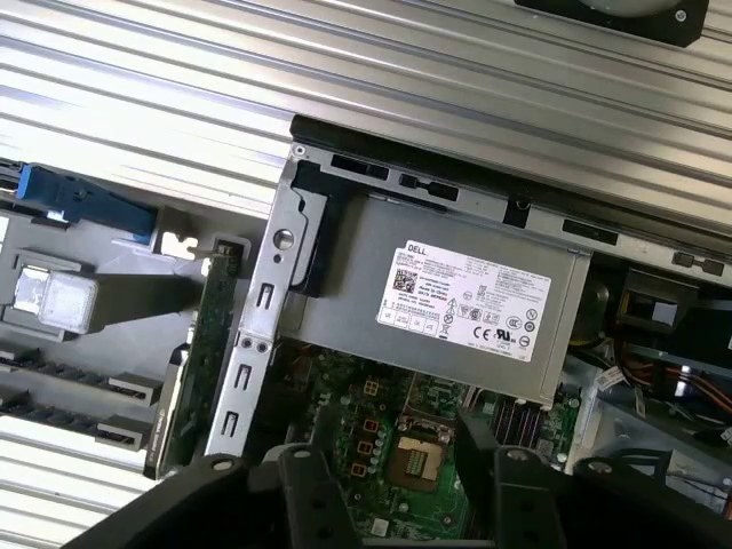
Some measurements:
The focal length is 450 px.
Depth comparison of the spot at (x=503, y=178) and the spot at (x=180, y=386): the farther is the spot at (x=180, y=386).
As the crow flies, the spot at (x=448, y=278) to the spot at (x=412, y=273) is 0.02 meters.
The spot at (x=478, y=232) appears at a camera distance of 0.22 meters.
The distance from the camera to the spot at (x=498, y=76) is 0.38 meters.
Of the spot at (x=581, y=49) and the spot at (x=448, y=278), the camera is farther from the spot at (x=581, y=49).
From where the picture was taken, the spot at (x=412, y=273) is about 0.22 meters away.
